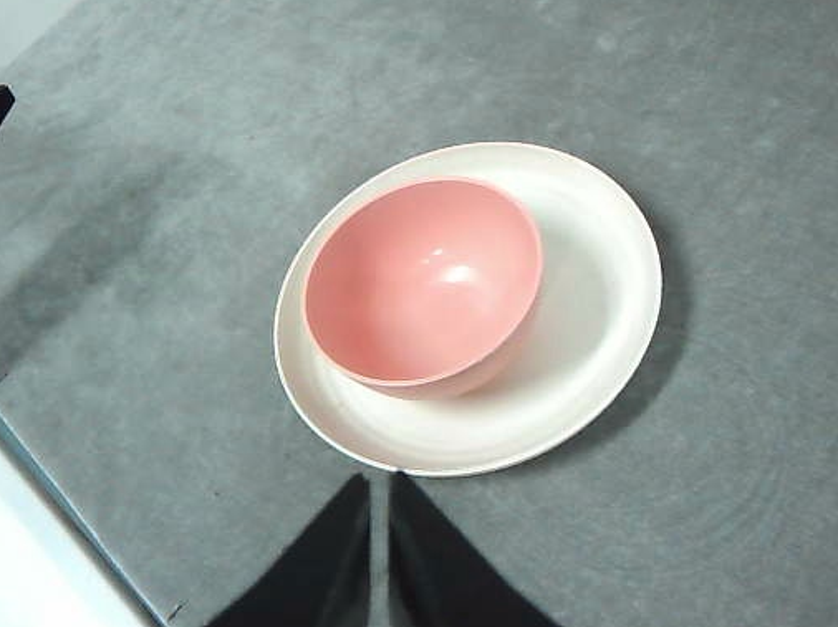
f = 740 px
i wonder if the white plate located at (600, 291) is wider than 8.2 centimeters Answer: Yes.
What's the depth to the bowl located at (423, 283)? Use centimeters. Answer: Roughly 40.8 centimeters.
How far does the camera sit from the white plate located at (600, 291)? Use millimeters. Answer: 375 millimeters or so.
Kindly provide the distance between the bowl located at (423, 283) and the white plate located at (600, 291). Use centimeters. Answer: My estimate is 9.3 centimeters.
